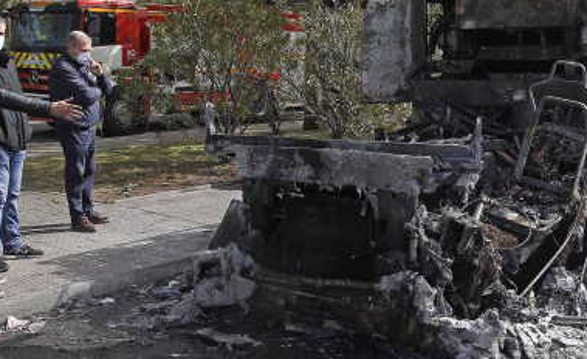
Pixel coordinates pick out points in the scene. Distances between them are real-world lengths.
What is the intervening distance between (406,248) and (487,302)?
2.16 ft

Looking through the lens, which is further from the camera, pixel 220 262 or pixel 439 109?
pixel 439 109

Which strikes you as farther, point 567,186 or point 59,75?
point 59,75

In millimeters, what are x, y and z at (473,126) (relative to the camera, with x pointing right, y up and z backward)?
(1437, 429, -6362)

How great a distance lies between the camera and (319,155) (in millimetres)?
4877

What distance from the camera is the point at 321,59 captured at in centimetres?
1075

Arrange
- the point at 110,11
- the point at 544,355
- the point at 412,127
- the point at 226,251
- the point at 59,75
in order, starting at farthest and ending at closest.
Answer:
the point at 110,11, the point at 59,75, the point at 412,127, the point at 226,251, the point at 544,355

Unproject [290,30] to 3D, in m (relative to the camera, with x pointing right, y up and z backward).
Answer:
(-0.03, 2.01, -10.97)

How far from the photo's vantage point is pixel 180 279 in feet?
21.9

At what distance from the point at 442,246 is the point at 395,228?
29 cm

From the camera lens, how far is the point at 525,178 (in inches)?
213

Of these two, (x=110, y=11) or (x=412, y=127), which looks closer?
(x=412, y=127)

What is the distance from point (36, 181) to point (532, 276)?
7.38 meters

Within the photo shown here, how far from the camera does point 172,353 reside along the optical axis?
5055mm

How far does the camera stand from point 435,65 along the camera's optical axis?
7.02m

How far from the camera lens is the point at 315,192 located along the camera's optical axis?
5189 millimetres

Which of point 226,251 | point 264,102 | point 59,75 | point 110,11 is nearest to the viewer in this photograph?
point 226,251

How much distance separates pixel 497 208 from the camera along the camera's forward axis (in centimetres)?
503

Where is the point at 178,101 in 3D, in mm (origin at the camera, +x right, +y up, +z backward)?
(-1511, 1049, -11107)

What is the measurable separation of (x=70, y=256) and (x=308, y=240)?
2.73 metres

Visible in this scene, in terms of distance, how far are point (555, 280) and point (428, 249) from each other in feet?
3.69

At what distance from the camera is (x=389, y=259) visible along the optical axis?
4.68 m

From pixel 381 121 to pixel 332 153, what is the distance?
6120 millimetres
